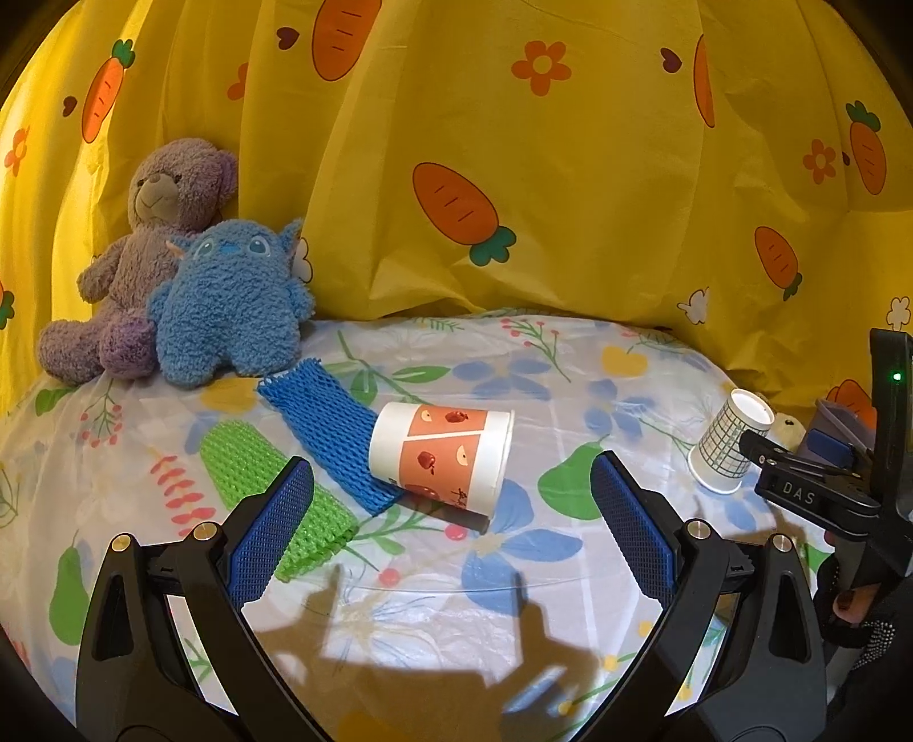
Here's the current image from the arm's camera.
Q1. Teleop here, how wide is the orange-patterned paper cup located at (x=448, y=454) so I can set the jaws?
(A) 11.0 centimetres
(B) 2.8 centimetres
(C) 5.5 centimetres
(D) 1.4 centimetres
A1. (C) 5.5 centimetres

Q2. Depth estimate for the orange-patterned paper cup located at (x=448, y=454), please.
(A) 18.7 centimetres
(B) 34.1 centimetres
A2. (A) 18.7 centimetres

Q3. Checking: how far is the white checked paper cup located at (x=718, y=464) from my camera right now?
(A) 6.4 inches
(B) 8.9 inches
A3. (B) 8.9 inches

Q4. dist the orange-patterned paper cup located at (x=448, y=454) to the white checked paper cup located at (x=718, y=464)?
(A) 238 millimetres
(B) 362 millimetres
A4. (A) 238 millimetres

